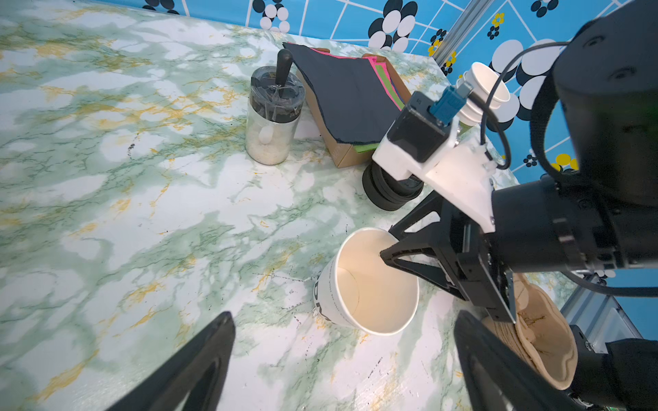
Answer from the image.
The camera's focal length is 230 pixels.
Range to point [460, 28]? (in cm) Return JSON.
=> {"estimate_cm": 71.4}
Which is at a greater distance from the camera, point [230, 145] or point [223, 331]? Return JSON.
=> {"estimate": "point [230, 145]"}
Is point [70, 80] nearer the camera than point [599, 151], or is it the reverse? Return JSON.
=> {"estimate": "point [599, 151]"}
Is it the case that point [85, 288] is closer to the camera than point [167, 80]? Return JSON.
=> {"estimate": true}
Please determine how far apart point [460, 28] and point [70, 80] are. (in cm) Return JSON.
=> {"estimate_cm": 89.0}
